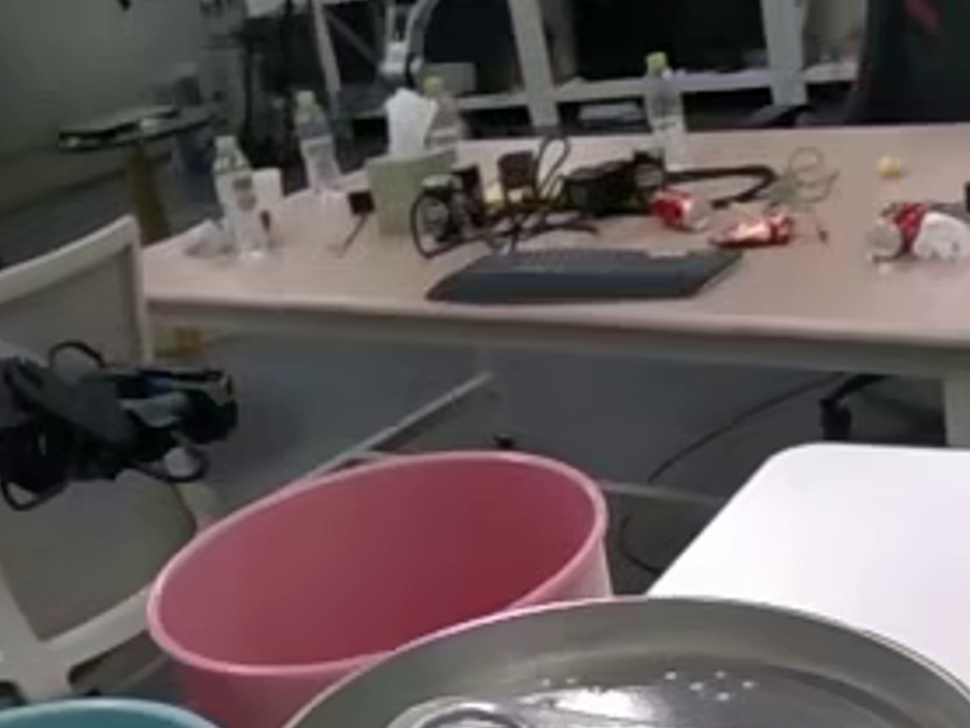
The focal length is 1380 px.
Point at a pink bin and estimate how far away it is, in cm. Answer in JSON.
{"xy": [253, 621], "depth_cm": 53.7}
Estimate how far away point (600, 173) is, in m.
2.241
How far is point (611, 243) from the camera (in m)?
2.079
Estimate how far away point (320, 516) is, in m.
0.554
